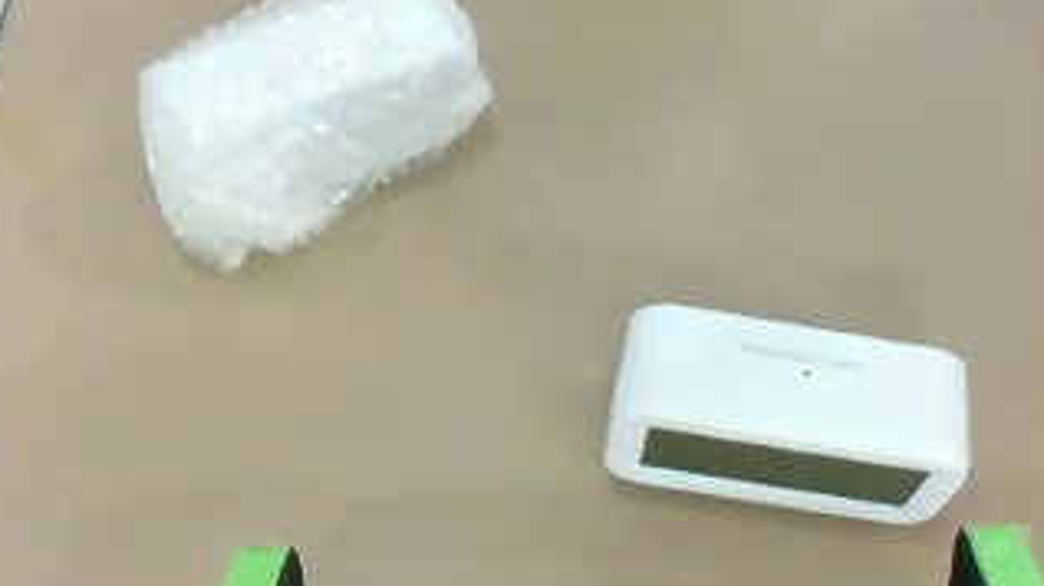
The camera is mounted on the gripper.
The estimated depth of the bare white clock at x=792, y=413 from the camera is 43 centimetres.
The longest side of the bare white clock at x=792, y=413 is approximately 13 centimetres.
